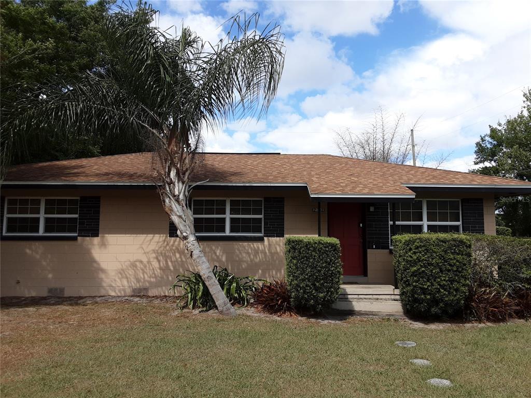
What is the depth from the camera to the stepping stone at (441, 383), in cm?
487.4
